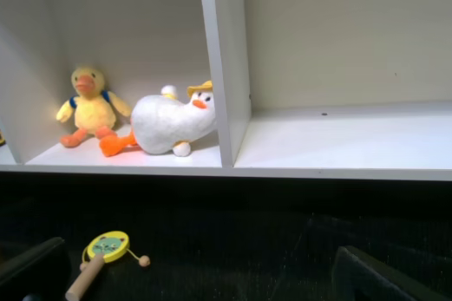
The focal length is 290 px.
Suppose the camera faces due south. Is the yellow duck plush at [95, 116] on the east or west side of the white goose plush at [170, 122]?

East

Answer true or false: the white goose plush at [170, 122] is to the right of the wooden handle.

True

Dragging both straight at the camera, does the wooden handle reach it after the yellow duck plush at [95, 116]?

No

The wooden handle gets reached by a sideways scan starting at the image centre if the scan goes which way, right or left?

Left

If the gripper traveled in a straight line from the camera to each object, which trip would be longer, the yellow duck plush at [95, 116] or the wooden handle?

The yellow duck plush

From the camera's view, to sweep the round yellow rattle away from the gripper, do you sweep to the right?

No

